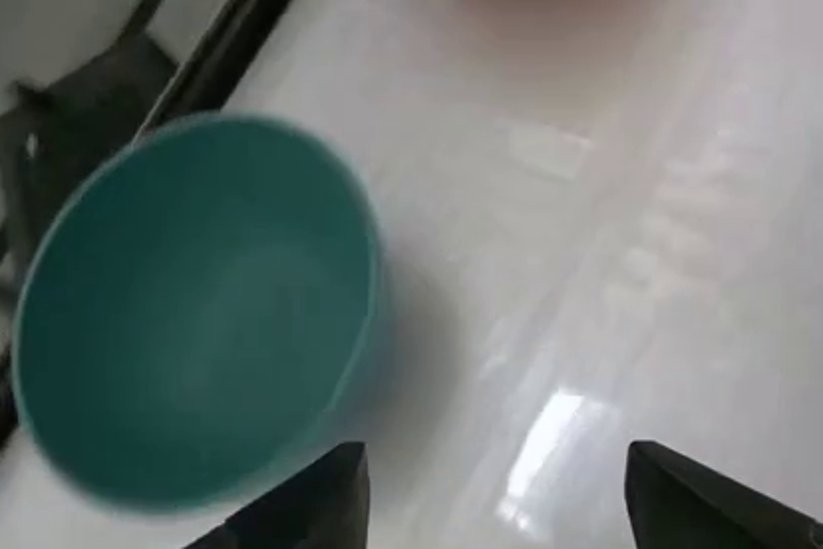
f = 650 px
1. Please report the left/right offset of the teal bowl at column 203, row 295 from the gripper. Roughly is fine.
Left by 0.12 m
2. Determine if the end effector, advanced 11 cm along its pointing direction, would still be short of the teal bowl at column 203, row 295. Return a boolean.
True
